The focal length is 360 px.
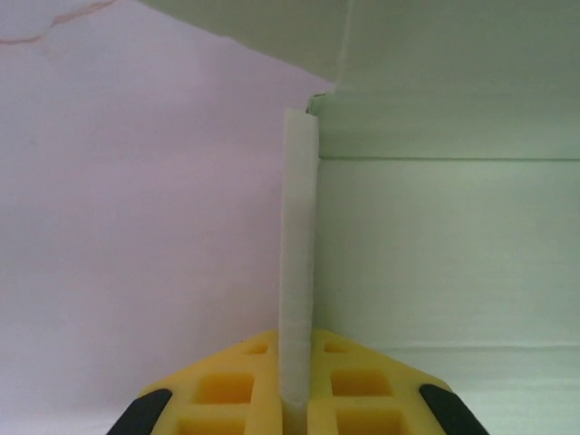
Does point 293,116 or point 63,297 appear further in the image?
point 63,297

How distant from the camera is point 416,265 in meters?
0.102

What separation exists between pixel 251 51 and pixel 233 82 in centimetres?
1.0

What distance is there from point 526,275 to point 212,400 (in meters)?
0.092

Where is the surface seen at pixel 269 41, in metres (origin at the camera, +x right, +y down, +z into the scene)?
(-0.006, -0.050, 0.102)

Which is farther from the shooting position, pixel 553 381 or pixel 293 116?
pixel 553 381

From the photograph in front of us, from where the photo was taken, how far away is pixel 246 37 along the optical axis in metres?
0.102

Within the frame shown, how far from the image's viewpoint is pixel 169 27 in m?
0.102

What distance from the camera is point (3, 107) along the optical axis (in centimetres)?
10.1

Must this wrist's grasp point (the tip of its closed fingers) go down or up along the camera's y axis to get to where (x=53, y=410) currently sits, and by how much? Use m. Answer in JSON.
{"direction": "down", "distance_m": 0.021}

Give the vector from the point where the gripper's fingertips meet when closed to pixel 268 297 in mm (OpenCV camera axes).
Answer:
(-8, -12, 8)

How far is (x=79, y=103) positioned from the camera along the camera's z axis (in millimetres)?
101

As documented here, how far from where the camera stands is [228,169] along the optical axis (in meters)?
0.101

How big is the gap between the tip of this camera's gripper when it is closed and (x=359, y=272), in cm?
2.7

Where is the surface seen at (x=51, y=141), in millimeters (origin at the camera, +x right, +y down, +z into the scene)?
(-69, -22, 101)

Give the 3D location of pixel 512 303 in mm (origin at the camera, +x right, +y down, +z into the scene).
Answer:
(64, 25, 102)

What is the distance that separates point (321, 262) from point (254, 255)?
0.063 ft

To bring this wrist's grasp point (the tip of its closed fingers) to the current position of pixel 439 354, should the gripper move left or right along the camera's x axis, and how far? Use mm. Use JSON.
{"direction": "right", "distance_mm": 41}

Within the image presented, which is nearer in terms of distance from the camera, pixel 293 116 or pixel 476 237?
pixel 293 116

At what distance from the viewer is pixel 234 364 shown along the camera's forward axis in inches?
2.85

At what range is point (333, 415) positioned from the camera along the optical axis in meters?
0.057

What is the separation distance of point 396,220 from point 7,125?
0.115 metres

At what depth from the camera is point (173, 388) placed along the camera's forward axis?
0.064m

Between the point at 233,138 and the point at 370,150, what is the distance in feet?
0.129

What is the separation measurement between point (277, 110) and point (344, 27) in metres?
0.030
